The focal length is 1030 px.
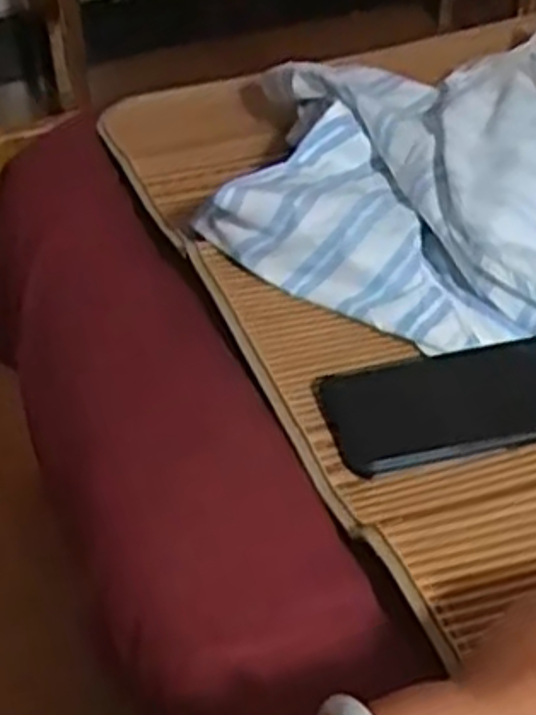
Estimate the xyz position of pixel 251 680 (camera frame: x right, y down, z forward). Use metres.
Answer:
(-0.008, 0.161, 0.509)

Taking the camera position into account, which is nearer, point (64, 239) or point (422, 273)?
point (422, 273)

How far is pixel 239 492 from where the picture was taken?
2.031ft

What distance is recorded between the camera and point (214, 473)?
2.090ft

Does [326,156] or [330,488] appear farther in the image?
[326,156]

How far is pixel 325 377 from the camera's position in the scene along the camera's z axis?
2.140 feet

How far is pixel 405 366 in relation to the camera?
656mm

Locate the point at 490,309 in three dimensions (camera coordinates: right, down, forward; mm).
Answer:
(145, -31, 686)

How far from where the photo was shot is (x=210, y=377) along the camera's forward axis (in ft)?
2.269

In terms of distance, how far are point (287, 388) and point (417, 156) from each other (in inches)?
9.09

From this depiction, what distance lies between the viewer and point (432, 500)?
57.6cm

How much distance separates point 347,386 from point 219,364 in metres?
0.099

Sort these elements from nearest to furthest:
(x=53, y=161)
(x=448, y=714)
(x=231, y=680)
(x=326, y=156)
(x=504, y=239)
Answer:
(x=448, y=714) < (x=231, y=680) < (x=504, y=239) < (x=326, y=156) < (x=53, y=161)

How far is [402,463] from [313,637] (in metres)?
0.126

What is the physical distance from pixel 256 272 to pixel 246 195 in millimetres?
55

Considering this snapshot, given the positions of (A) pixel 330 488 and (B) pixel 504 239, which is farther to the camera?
(B) pixel 504 239

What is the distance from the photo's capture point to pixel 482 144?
74.7cm

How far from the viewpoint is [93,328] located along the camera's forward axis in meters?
0.764

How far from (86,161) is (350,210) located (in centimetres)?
31.8

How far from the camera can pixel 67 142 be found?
96.2 centimetres

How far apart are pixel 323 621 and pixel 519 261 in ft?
0.936

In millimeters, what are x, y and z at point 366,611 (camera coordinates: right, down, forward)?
(48, 126, 513)

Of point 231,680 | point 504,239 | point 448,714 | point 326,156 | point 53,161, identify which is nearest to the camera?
point 448,714
